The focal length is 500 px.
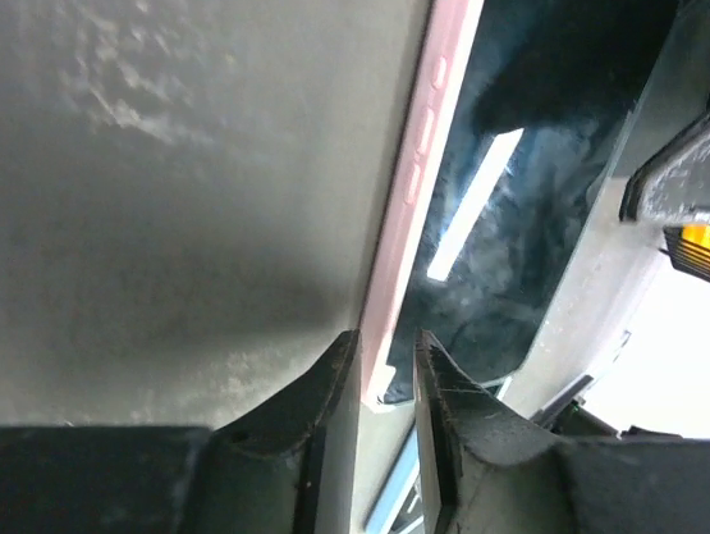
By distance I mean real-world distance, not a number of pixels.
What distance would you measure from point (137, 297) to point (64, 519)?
0.072 m

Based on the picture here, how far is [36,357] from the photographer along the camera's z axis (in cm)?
9.0

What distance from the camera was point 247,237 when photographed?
4.38 inches

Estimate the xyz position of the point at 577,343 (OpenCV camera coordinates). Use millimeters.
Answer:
(220, 76, 479)

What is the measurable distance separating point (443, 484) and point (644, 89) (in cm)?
15.7

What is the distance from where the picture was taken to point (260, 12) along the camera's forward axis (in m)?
0.089

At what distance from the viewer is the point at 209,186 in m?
0.099

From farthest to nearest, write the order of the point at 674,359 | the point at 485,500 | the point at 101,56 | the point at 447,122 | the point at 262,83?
the point at 674,359 > the point at 447,122 > the point at 262,83 > the point at 101,56 > the point at 485,500

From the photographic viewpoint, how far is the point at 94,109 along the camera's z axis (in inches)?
3.06

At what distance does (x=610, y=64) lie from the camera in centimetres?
15.1

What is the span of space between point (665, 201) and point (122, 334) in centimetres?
12.7

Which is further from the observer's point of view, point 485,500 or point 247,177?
point 247,177

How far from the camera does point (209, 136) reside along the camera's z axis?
0.306ft

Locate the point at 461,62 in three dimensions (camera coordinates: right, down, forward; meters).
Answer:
(0.025, -0.049, 0.119)

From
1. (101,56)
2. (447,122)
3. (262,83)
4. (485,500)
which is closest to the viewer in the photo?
(485,500)

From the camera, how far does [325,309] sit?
14.5 centimetres

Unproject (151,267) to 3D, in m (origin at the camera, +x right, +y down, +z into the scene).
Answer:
(-0.039, 0.000, 0.098)

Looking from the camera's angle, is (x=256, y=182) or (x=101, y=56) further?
(x=256, y=182)

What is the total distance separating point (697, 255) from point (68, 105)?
53.7cm

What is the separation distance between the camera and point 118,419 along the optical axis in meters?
0.109

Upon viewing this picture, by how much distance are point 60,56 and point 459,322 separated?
14.4 cm

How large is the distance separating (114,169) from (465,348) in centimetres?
14.8

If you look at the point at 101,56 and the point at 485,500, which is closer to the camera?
the point at 485,500
